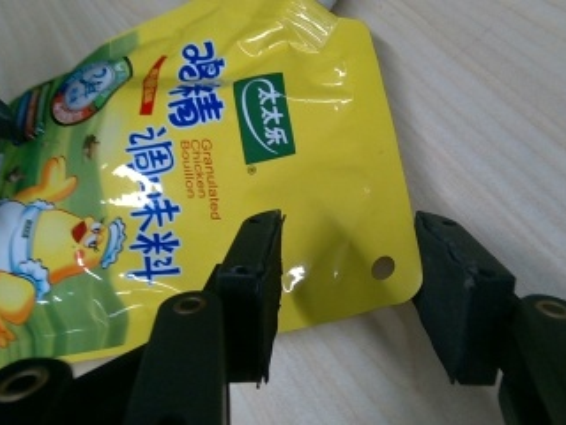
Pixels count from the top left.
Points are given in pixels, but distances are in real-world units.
Prompt: How distant is the spot at pixel 82,185 from the spot at pixel 466,46? No need to be exact.
Response: 15 centimeters.

Prompt: How distant is the spot at pixel 480,379 from the spot at pixel 204,115? No need to be exact.
Response: 12 centimeters.

Prompt: How distant is the spot at pixel 404,163 from the spot at pixel 504,169? No need to be exact.
Response: 3 centimeters.

Prompt: The spot at pixel 504,169 and the spot at pixel 82,185: which of them is farther from the lens?
Response: The spot at pixel 82,185.

